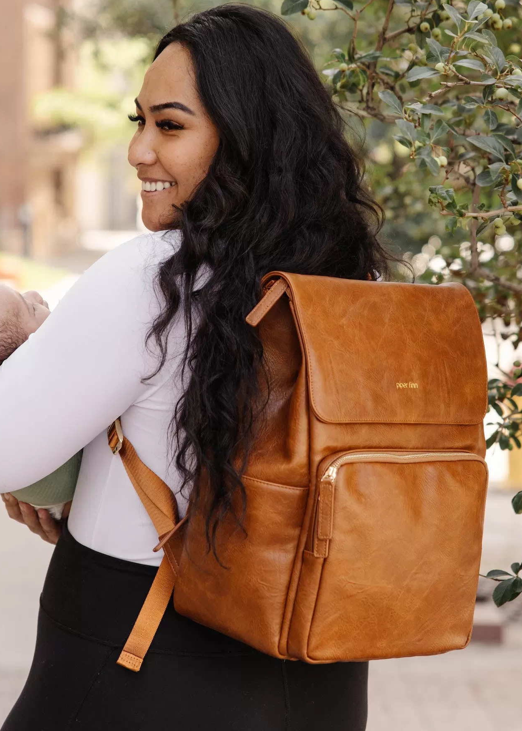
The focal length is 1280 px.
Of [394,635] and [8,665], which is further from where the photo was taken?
[8,665]

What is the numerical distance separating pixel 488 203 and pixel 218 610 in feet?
3.84

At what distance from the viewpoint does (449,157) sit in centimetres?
247

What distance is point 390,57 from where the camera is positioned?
2590 mm

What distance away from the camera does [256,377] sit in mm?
1640

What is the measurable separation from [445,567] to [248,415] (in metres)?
0.35

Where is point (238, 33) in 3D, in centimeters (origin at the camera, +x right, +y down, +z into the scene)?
(-3, -47, 179)

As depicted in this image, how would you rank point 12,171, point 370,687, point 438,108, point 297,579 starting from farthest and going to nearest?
point 12,171
point 370,687
point 438,108
point 297,579

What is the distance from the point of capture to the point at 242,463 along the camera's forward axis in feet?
5.34

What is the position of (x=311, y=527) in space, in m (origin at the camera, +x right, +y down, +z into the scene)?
(0.06, 0.20, 1.62)

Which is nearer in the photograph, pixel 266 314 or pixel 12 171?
pixel 266 314

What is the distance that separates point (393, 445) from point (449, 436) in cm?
11

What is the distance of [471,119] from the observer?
2376mm

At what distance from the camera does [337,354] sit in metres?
1.64

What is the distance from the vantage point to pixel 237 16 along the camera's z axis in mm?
1823

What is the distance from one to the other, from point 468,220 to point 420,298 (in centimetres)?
29

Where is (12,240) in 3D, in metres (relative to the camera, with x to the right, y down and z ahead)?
(-5.49, -2.76, 28.04)

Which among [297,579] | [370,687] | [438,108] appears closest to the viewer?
[297,579]

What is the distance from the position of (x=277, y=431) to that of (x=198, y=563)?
206mm

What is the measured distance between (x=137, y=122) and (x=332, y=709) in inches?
37.3

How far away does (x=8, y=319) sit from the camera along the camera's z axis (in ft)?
6.36

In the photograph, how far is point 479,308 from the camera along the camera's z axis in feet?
9.87

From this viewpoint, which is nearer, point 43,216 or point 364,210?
point 364,210
